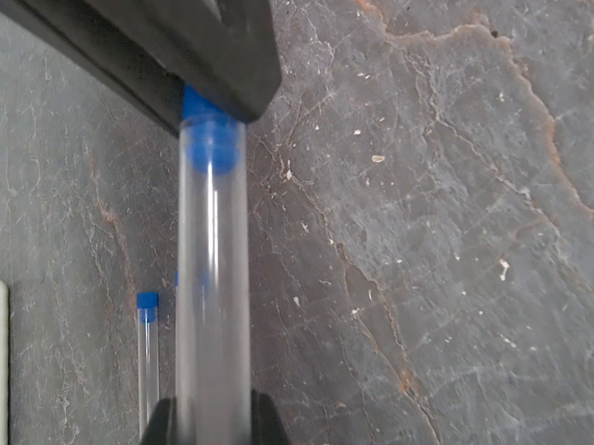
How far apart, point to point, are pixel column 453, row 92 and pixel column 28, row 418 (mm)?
Approximately 441 mm
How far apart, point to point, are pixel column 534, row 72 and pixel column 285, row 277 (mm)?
Approximately 152 mm
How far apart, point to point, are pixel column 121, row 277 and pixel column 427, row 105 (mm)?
Approximately 253 mm
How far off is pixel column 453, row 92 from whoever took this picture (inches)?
Approximately 8.5 in
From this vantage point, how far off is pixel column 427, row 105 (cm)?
Approximately 22.0 cm
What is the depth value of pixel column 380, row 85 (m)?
Approximately 0.232 m
